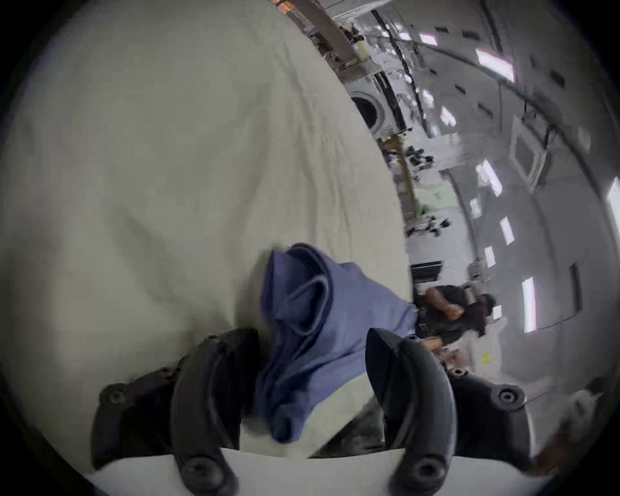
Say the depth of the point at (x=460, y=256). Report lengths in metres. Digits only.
4.496
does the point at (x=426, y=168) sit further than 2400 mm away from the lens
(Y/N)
Y
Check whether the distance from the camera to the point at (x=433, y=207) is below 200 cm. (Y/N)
N
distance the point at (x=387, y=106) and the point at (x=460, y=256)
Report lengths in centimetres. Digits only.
549.2
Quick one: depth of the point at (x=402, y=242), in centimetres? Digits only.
103.8
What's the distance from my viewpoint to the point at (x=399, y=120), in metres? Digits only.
1.167
